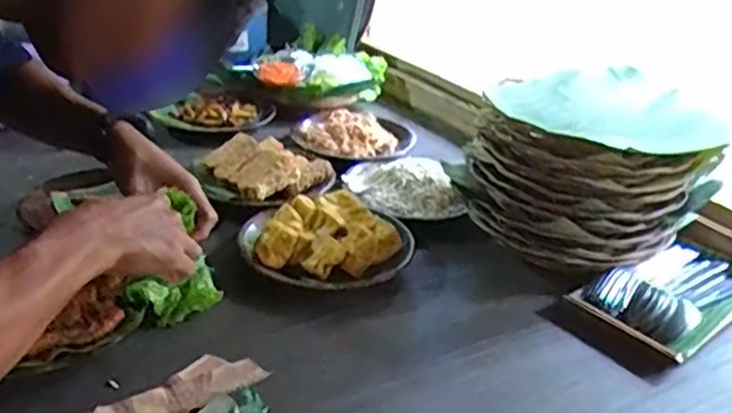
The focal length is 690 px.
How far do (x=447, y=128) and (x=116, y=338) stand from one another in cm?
67.2

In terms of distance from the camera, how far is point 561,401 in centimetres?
58.8

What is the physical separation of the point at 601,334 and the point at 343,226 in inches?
11.27

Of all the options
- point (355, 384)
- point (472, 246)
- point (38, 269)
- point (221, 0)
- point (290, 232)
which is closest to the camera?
point (38, 269)

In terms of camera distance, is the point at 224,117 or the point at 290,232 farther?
the point at 224,117

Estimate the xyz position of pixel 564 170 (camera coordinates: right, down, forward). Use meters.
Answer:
(0.202, -0.037, 0.698)

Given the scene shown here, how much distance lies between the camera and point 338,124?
1.032 meters

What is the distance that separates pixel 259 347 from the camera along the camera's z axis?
2.064 ft

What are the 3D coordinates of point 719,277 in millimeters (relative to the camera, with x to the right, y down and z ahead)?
(390, 78, 750)

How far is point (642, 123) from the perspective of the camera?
0.807 metres

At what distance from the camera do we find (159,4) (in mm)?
603

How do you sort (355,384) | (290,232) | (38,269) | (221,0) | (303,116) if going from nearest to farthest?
(38,269) < (355,384) < (221,0) < (290,232) < (303,116)

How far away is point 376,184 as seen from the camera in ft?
2.890

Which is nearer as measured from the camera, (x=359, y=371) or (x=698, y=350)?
(x=359, y=371)

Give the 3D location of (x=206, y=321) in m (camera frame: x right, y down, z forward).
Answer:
(-0.147, 0.106, 0.640)

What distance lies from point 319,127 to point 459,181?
1.030ft

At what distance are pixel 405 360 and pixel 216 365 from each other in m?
0.165

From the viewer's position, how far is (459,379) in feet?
1.976

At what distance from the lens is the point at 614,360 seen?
64.8cm

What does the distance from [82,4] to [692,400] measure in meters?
0.610

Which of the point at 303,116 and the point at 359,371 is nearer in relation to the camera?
the point at 359,371

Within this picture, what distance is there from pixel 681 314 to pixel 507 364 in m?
0.189

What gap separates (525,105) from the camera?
794mm
